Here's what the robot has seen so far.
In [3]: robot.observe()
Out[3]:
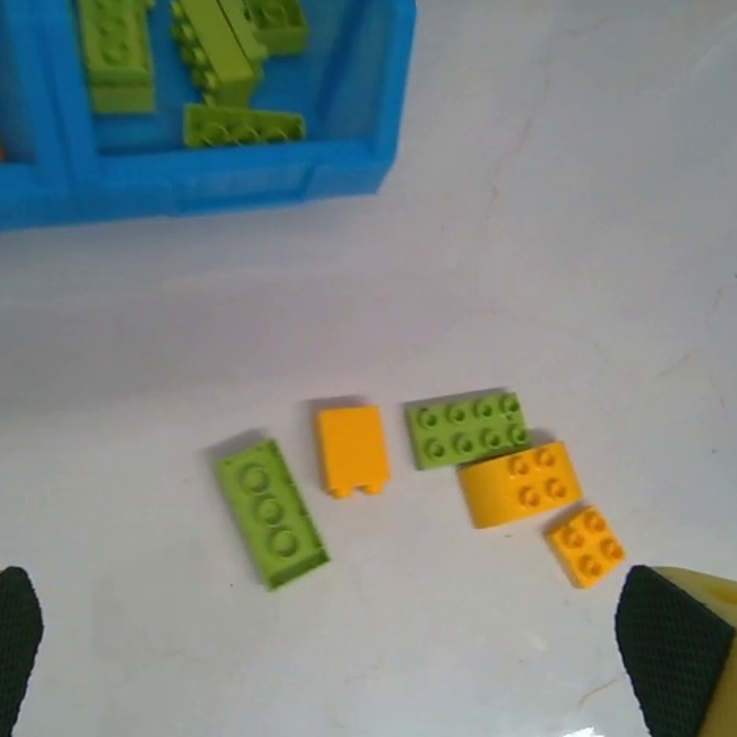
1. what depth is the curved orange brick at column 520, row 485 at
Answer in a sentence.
It's about 31.0 centimeters away.
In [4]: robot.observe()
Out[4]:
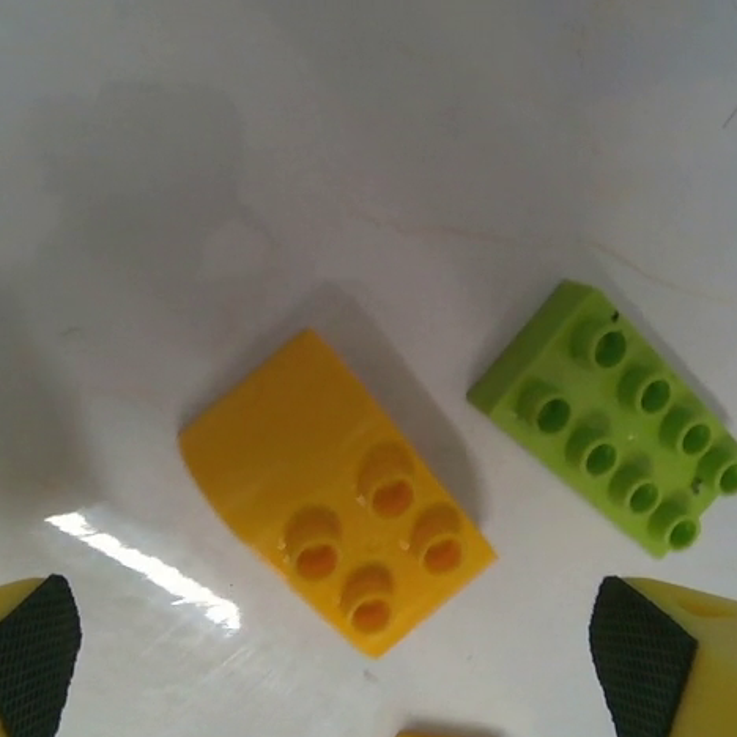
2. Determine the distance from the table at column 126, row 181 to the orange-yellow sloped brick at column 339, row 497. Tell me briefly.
Best guess: 6.1 centimeters.
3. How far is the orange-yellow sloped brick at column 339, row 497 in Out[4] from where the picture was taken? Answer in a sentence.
The depth is 10.4 centimeters.
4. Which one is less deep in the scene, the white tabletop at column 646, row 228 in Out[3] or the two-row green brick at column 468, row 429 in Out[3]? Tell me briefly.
Looks like the two-row green brick.
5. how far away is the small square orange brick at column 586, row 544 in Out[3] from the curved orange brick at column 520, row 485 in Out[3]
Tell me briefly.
Straight line: 5.0 centimeters.
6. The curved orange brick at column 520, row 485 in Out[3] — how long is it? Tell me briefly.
close to 6.1 centimeters
